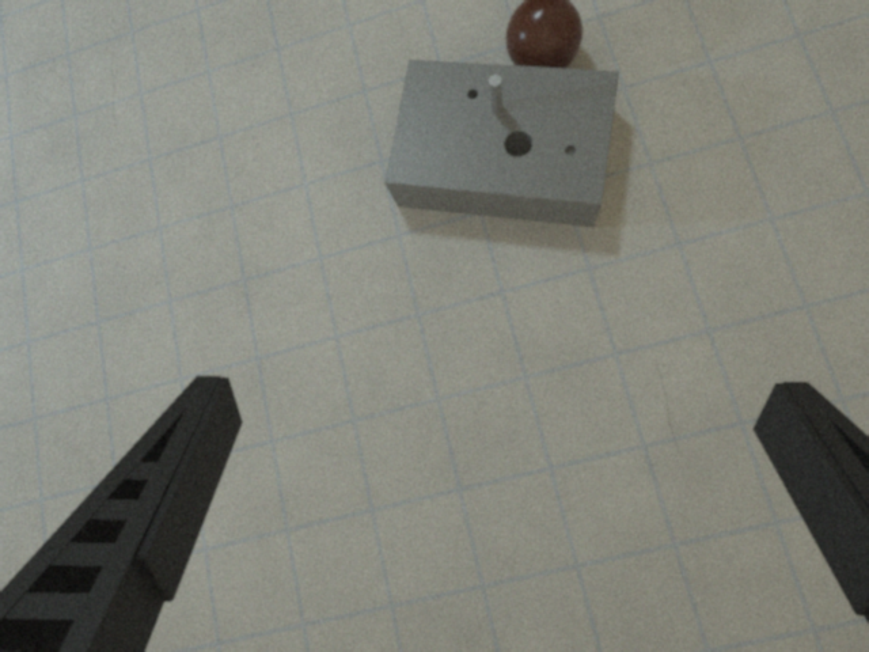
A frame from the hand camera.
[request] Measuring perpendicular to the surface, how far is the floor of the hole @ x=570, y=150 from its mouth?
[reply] roughly 3 mm
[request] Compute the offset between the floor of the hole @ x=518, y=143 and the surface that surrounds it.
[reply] roughly 15 mm
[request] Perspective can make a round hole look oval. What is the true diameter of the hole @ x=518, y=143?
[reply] roughly 14 mm
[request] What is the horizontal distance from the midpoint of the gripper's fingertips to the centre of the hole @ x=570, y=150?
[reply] roughly 130 mm
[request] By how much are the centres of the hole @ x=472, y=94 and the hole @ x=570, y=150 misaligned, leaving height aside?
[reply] roughly 58 mm
